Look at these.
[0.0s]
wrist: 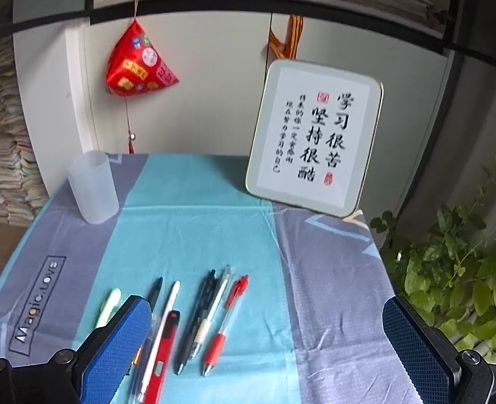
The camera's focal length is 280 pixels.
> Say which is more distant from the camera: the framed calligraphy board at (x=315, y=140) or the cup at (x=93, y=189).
the framed calligraphy board
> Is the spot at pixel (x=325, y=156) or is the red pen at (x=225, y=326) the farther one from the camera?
the spot at pixel (x=325, y=156)
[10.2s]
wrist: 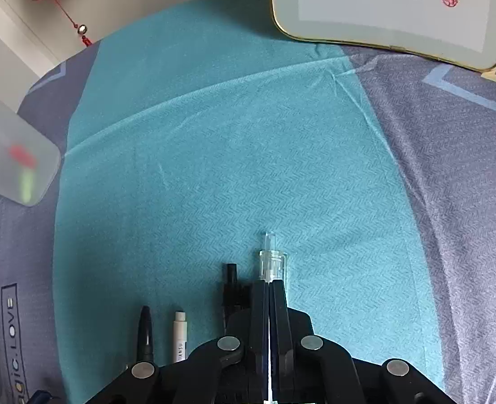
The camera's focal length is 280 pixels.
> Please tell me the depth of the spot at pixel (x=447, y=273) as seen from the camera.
11.4 cm
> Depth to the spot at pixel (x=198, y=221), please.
15.9 cm
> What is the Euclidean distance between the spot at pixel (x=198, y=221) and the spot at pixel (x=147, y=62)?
17.6 cm
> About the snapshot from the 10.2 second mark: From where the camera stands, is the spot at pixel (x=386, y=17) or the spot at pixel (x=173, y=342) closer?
the spot at pixel (x=173, y=342)
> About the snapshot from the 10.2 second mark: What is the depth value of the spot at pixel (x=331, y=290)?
12.8 cm
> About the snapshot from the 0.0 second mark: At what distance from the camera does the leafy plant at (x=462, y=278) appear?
45.4 cm
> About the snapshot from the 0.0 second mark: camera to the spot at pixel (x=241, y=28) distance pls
59.9 cm
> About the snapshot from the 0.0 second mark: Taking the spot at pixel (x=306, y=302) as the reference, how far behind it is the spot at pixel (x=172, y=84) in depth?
37.4 cm
